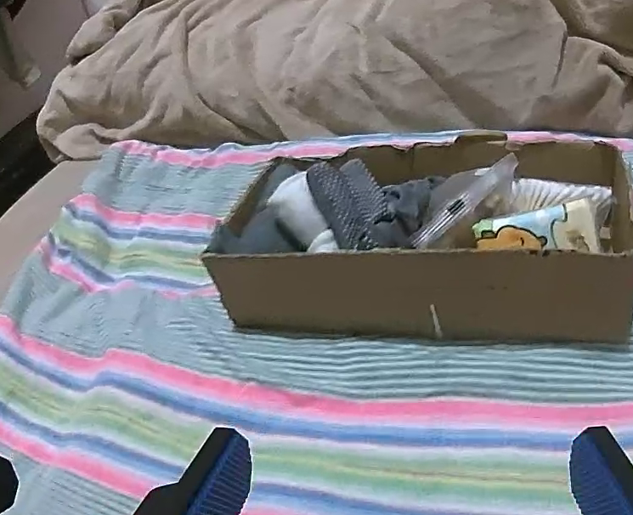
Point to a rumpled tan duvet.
(504, 18)
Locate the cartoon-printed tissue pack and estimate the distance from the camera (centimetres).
(538, 234), 24.6 centimetres
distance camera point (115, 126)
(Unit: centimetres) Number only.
74.5
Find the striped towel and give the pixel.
(461, 417)
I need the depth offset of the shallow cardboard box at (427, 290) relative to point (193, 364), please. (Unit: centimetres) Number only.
-6.5
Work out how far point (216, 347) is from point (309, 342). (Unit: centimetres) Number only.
6.7
